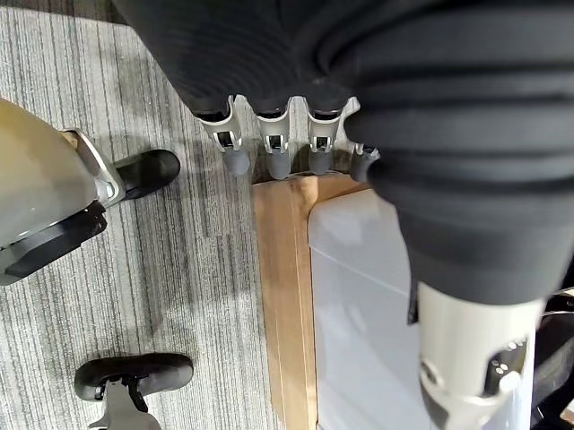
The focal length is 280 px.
Q: So how far away from us is pixel (25,310) in this picture?
A: 0.471 m
Q: Hey, which is nearer the camera, pixel (504,275) or pixel (126,159)?
A: pixel (504,275)
Q: How far is it from pixel (509,320) over to pixel (25,183)?
A: 0.195 m
Q: Work out how much farther pixel (25,183) lies from the camera than pixel (509,320) does.
A: 0.076 m
Q: What depth would a depth sensor at the camera report for pixel (526,163)?
A: 0.046 m
Q: what depth is pixel (329,310) at
A: 0.398 m
Q: Quick check: how far is pixel (329,310) from pixel (526,163)?
A: 0.373 m
